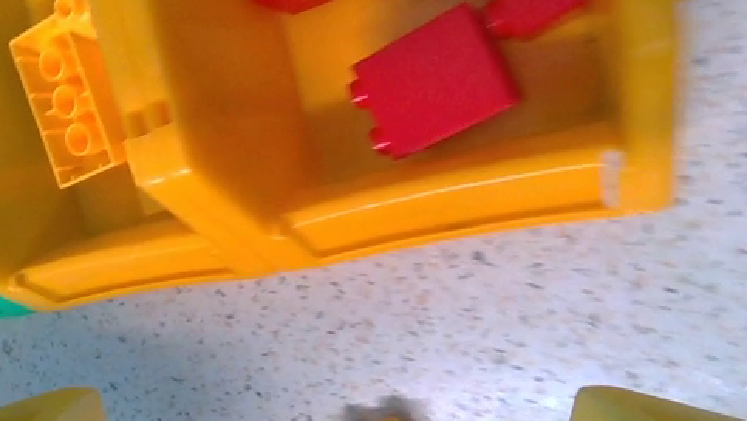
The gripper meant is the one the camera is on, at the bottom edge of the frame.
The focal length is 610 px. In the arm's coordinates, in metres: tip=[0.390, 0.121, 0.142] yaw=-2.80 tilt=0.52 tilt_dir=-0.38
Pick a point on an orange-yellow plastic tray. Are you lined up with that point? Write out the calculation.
Orange-yellow plastic tray: at (449, 211)
Going straight down, the gripper lands at: (479, 247)
Offset right in the picture ≈ -0.002 m
Offset up in the picture ≈ 0.019 m
Picture right, in the arm's axes = (cos(yaw), sin(yaw)) = (cos(-2.80), sin(-2.80)) = (-0.942, -0.335)
Picture up, in the arm's axes = (-sin(yaw), cos(yaw)) = (0.335, -0.942)
Move = offset right × picture right + offset up × picture up = -0.002 × (-0.942, -0.335) + 0.019 × (0.335, -0.942) = (0.008, -0.017) m
Goal = tip + move = (0.390, 0.121) + (0.008, -0.017) = (0.398, 0.104) m
Length of the move = √(0.008² + (-0.017)²) = 0.019 m
Lined up (within 0.02 m)? 0.019 < 0.02, so yes
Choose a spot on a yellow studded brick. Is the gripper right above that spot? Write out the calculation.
Yellow studded brick: at (70, 107)
Going straight down, the gripper lands at: (479, 247)
Offset right in the picture ≈ -0.161 m
Offset up in the picture ≈ 0.051 m
Picture right, in the arm's axes = (cos(yaw), sin(yaw)) = (cos(-2.80), sin(-2.80)) = (-0.942, -0.335)
Picture up, in the arm's axes = (-sin(yaw), cos(yaw)) = (0.335, -0.942)
Move = offset right × picture right + offset up × picture up = -0.161 × (-0.942, -0.335) + 0.051 × (0.335, -0.942) = (0.169, 0.006) m
Goal = tip + move = (0.390, 0.121) + (0.169, 0.006) = (0.559, 0.127) m
Length of the move = √(0.169² + 0.006²) = 0.169 m
Lined up (within 0.02 m)? 0.169 ≥ 0.02, so no
